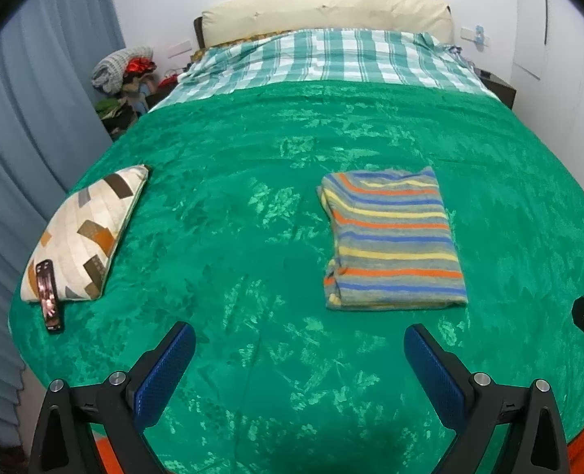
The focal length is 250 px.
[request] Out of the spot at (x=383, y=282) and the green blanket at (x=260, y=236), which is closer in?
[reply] The spot at (x=383, y=282), I think.
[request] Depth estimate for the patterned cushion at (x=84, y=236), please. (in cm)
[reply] Estimated at 37.8 centimeters.
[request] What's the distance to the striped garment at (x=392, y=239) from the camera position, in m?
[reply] Around 0.328 meters.
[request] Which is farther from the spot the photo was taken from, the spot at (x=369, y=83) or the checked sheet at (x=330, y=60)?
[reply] the checked sheet at (x=330, y=60)
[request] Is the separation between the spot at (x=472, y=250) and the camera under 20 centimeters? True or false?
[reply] False
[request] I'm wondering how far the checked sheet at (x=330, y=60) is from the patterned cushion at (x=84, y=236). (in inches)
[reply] I get 49.6 inches.
